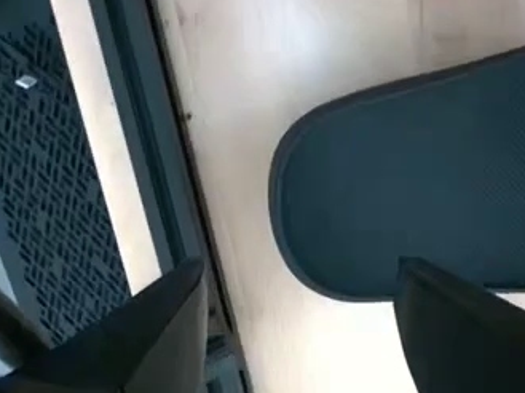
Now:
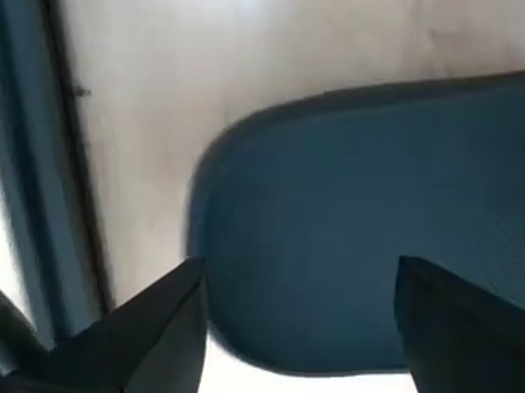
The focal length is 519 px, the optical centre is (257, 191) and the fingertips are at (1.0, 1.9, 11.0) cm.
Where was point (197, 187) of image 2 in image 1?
[273, 174]
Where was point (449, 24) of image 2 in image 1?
[448, 30]
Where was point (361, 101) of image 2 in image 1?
[381, 90]
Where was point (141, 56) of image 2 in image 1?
[229, 88]
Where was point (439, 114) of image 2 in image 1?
[446, 94]
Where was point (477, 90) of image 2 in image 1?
[467, 71]
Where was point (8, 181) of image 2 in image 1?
[144, 182]
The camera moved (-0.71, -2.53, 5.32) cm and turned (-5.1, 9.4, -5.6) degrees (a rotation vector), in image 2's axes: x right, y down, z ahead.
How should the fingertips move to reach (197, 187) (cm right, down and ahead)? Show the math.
Match in image 1: (273, 174)
Lens distortion: small
With the camera's turn undone = (273, 174) rotated by (5.1, -9.4, 5.6) degrees = (191, 125)
Disparity in y = 125 - 187 = -62 px
Pixels from centre = 125 - 191 = -66 px
Depth = (focal length * move down - pixels from centre * move ahead) / disparity = (519 * (-2.53) - (-66) * 5.32) / (-62) = (-1313.07 - (-351.12)) / (-62) = -961.95 / (-62) = 15.5 cm
Right of the camera = (x - centre x) * depth / focal length = (197 - 257) * 15.5 / 519 = -1.8 cm
Down from the camera = (y - centre y) * depth / focal length = (187 - 191) * 15.5 / 519 = -0.1 cm
From the fingertips = (right, down, depth) - fingertips = (-1.8, -0.1, 15.5) - (1.0, 1.9, 11.0) = (-2.8, -2.0, 4.5) cm
If I closed now, would that point be between the fingertips? no
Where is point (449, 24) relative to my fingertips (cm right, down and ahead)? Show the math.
Match in image 1: (448, 30)
Lens distortion: small
With the camera's turn undone = (448, 30) rotated by (5.1, -9.4, 5.6) degrees = (377, 2)
Disparity in x = 377 - 449 = -72 px
Pixels from centre = 377 - 257 = 120 px
Depth = (focal length * move right - pixels from centre * move ahead) / disparity = (519 * (-0.71) - 120 * 5.32) / (-72) = (-368.49 - 638.4) / (-72) = -1006.89 / (-72) = 14.0 cm
Right of the camera = (x - centre x) * depth / focal length = (449 - 257) * 14.0 / 519 = 5.2 cm
Down from the camera = (y - centre y) * depth / focal length = (24 - 191) * 14.0 / 519 = -4.5 cm
From the fingertips = (right, down, depth) - fingertips = (5.2, -4.5, 14.0) - (1.0, 1.9, 11.0) = (4.2, -6.4, 3.0) cm
If I closed now, would that point be between the fingertips? no
